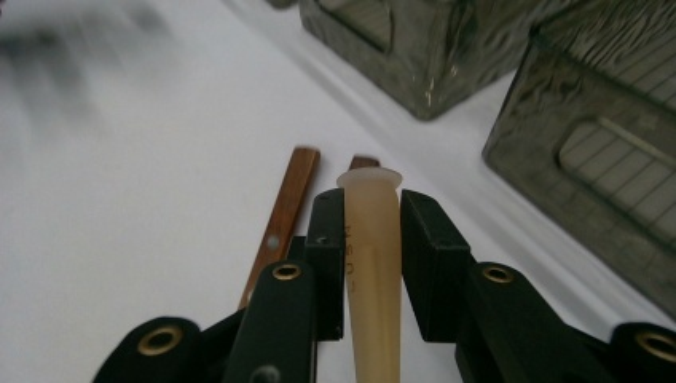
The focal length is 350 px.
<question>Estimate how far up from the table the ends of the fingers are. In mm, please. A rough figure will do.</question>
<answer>roughly 63 mm</answer>
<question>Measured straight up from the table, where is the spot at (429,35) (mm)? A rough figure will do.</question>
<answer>roughly 57 mm</answer>
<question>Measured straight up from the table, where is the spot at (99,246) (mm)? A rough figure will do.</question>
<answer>roughly 0 mm</answer>
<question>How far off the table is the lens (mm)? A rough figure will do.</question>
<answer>roughly 161 mm</answer>
